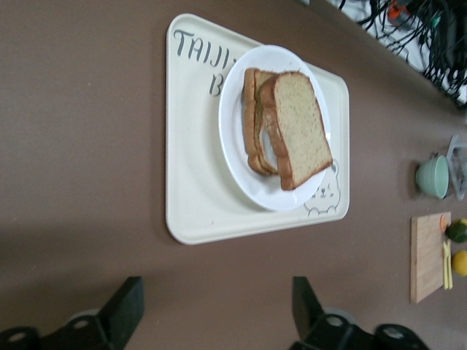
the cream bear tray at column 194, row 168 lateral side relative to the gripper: Left
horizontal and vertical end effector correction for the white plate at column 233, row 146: Right: 1 cm, up: 9 cm
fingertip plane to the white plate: 22 cm
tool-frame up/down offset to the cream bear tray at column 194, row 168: Up: 6 cm
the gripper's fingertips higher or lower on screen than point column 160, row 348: Higher
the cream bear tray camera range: 34 cm
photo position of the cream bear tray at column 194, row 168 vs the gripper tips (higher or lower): Higher
